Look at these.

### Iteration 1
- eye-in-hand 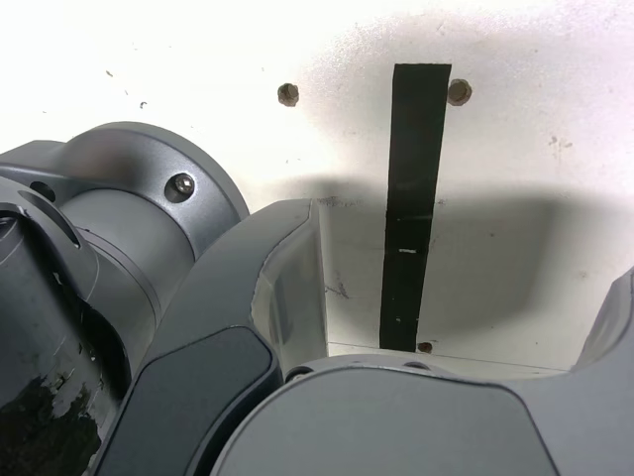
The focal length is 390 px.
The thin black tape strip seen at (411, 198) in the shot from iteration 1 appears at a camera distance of 16.7 centimetres.
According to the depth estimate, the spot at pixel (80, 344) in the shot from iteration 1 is 12.1 centimetres from the camera.

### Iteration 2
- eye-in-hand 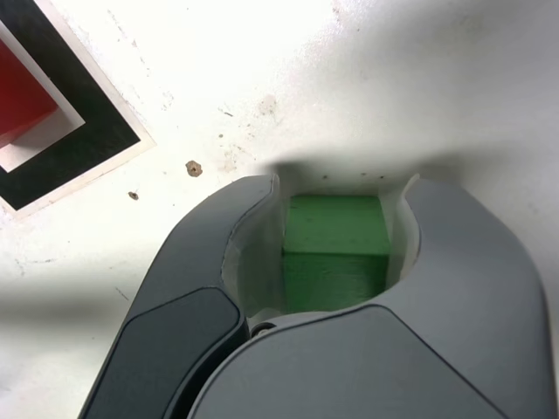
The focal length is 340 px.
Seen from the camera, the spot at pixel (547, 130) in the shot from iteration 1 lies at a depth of 14.2 centimetres.
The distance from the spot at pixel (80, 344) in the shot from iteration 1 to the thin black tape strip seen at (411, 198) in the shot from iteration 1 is 13.5 centimetres.
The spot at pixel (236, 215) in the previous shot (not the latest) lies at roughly 17.8 centimetres from the camera.
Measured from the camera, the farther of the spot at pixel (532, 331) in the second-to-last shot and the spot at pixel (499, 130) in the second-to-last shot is the spot at pixel (532, 331) in the second-to-last shot.
